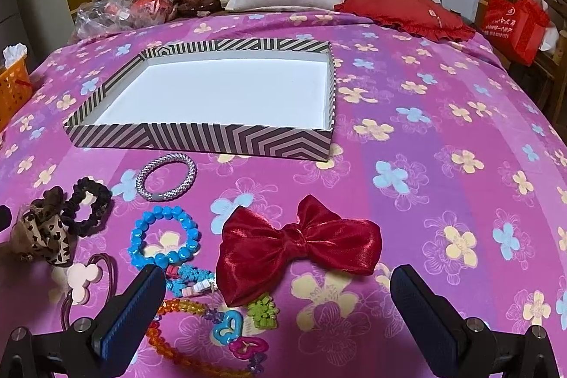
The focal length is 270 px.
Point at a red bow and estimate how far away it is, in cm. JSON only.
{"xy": [255, 252], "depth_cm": 16.7}
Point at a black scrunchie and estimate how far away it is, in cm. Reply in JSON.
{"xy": [85, 186], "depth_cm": 22.9}
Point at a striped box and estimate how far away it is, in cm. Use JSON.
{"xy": [186, 137], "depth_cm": 24.5}
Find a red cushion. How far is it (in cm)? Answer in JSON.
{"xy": [390, 2], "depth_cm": 55.6}
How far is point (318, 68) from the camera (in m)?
0.36
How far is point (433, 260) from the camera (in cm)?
17.7
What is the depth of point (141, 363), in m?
0.14
